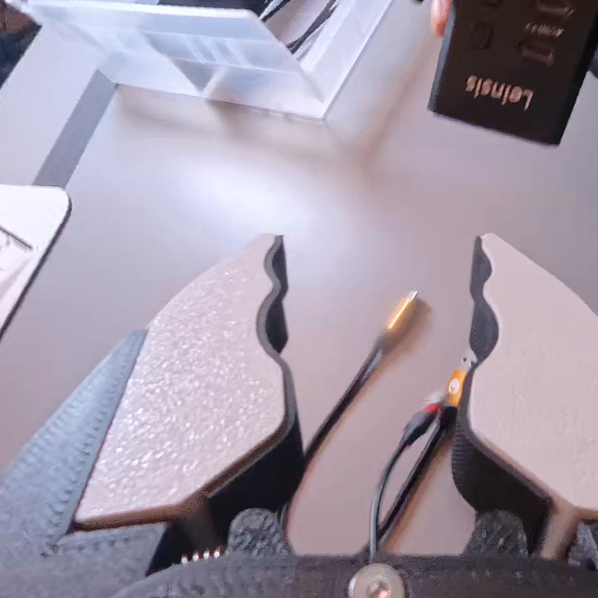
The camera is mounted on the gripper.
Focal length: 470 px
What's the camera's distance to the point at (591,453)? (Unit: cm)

About 6.4cm

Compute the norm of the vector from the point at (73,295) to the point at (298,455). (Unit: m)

About 0.369m

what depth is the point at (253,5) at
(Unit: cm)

About 44.6cm

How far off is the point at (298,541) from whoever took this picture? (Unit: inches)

About 10.0in

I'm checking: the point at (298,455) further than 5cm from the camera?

Yes

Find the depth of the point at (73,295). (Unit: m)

About 0.407m

